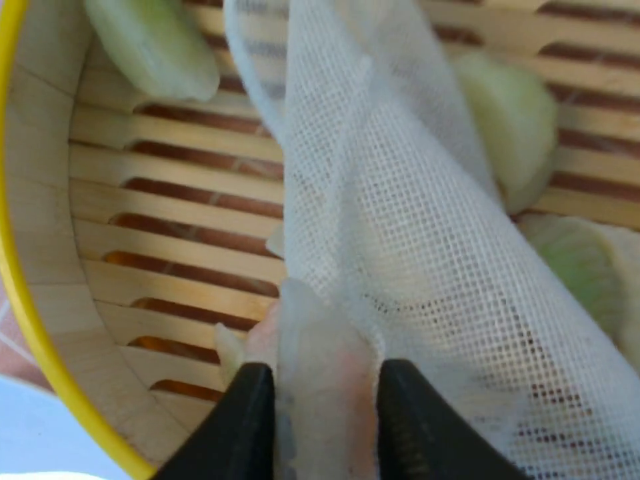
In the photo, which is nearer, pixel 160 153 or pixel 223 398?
pixel 223 398

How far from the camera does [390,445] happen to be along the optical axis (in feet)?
0.344

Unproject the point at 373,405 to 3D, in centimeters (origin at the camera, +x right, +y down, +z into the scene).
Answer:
(1.0, 3.2, 11.5)

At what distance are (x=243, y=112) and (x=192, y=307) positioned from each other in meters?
0.072

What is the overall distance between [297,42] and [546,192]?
94mm

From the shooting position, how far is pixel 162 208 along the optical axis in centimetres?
21.7

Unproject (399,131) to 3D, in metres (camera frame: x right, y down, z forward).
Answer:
(0.020, -0.028, 0.154)

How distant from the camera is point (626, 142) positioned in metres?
0.195

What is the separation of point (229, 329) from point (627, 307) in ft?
0.418

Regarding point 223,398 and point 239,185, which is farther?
point 239,185

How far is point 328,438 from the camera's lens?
11.0cm

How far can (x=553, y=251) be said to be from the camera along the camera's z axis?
0.615 feet

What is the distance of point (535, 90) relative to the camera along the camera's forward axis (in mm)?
188

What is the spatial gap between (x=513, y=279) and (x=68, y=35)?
160 mm

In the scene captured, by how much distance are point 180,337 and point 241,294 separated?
27mm

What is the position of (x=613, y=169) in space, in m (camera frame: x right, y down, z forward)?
(0.092, -0.022, 0.194)

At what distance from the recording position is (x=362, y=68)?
15.8 cm

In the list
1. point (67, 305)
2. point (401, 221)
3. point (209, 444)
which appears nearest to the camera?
point (209, 444)

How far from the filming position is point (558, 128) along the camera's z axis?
0.198 meters

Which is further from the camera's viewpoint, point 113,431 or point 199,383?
point 199,383

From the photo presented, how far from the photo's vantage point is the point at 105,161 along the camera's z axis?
8.59 inches

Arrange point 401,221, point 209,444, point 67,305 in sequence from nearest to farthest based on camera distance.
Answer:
point 209,444, point 401,221, point 67,305

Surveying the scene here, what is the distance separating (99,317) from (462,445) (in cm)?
16.1
